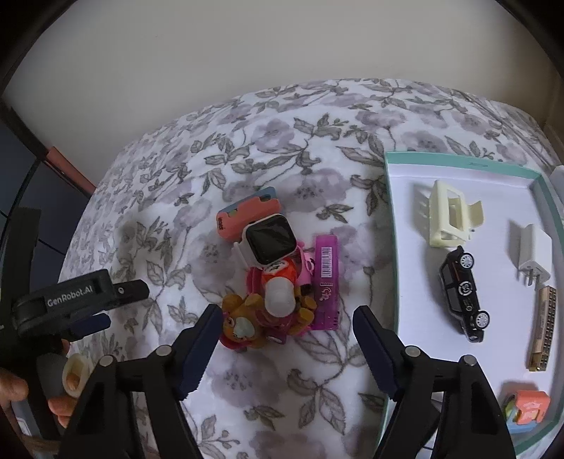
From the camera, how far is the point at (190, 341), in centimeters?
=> 7.7 centimeters
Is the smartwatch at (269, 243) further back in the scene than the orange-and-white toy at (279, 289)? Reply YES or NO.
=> YES
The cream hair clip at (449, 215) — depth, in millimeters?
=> 141 millimeters
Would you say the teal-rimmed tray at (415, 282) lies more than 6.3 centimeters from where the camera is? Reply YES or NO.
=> YES
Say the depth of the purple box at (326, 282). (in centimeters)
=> 16.9 centimeters
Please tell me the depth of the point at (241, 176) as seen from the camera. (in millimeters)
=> 266 millimeters
